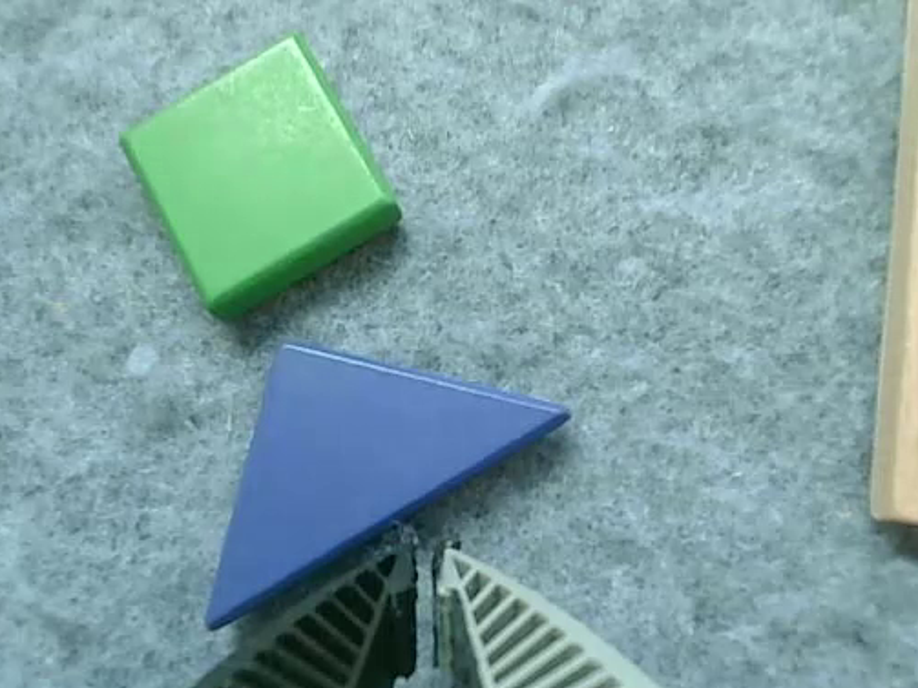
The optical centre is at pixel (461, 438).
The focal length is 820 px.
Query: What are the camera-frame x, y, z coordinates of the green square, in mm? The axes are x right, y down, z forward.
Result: (-33, -44, 134)
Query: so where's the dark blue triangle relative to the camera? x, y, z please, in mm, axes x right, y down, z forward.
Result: (-16, 5, 127)
